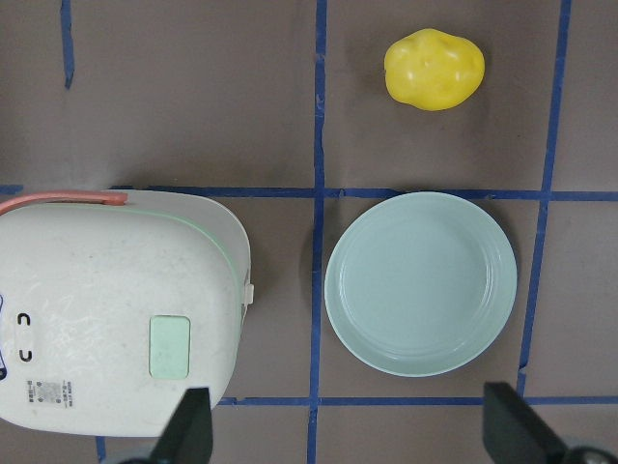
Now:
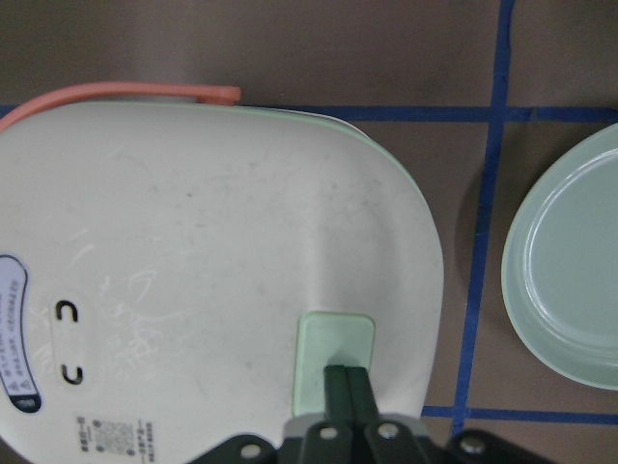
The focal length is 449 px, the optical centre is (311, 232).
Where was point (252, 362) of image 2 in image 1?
[126, 344]
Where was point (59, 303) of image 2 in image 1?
[20, 314]
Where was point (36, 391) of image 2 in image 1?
[3, 366]
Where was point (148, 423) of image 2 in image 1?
[68, 382]
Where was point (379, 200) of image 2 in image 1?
[188, 257]
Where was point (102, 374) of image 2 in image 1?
[43, 354]
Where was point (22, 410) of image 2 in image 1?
out of view
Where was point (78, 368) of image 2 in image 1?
[29, 351]
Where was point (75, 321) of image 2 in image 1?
[28, 324]
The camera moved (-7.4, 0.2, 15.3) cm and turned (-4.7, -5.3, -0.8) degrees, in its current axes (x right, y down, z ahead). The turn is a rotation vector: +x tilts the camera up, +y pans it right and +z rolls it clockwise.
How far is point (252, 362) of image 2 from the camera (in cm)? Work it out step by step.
Match in image 1: (126, 344)
Lens distortion: small
Corrected for the turn = (126, 344) rotated by (4.7, 5.3, 0.8) degrees = (174, 300)
Parallax in x = 174 - 252 = -78 px
Pixels from centre = 174 - 311 = -137 px
Depth = (focal length · move right - pixels from centre · move ahead) / parallax = (449 · (-7.4) - (-137) · 15.3) / (-78) = (-3322.6 - (-2096.1)) / (-78) = -1226.5 / (-78) = 15.7 cm
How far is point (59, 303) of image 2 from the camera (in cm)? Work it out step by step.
Match in image 1: (20, 314)
Lens distortion: small
Corrected for the turn = (20, 314) rotated by (4.7, 5.3, 0.8) degrees = (78, 270)
Parallax in y = 270 - 303 = -33 px
Pixels from centre = 270 - 232 = 38 px
Depth = (focal length · move down - pixels from centre · move ahead) / parallax = (449 · 0.2 - 38 · 15.3) / (-33) = (89.8 - 581.4) / (-33) = -491.6 / (-33) = 14.9 cm
